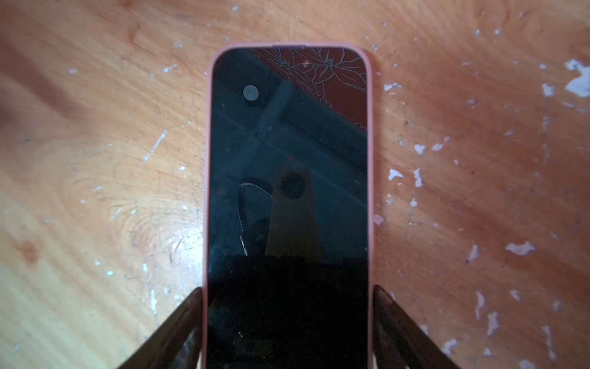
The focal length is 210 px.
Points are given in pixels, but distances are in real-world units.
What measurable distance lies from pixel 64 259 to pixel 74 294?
21mm

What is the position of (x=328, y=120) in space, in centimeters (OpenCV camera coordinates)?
(1.9, -2.7, 9.9)

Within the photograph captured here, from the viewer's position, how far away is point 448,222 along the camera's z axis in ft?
0.33

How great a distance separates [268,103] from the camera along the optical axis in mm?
102

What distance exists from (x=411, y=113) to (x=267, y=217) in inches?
3.41

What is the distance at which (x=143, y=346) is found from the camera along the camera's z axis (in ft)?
0.21

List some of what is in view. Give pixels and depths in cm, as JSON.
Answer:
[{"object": "pink case", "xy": [207, 166], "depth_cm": 10.1}, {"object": "phone", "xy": [288, 152], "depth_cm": 9.9}, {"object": "wooden table", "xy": [96, 143], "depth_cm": 12.6}]

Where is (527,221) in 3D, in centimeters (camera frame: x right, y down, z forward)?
(11.1, 1.8, 9.6)

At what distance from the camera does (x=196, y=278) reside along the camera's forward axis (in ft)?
0.38

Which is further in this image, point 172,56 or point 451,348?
point 172,56

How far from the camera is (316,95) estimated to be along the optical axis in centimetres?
10.1

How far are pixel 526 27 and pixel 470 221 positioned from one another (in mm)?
91

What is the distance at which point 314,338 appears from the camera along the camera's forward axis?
0.300 ft

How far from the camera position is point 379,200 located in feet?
0.34

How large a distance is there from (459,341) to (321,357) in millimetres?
67

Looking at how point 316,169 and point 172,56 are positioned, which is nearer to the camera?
point 316,169

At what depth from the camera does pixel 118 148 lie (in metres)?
0.12
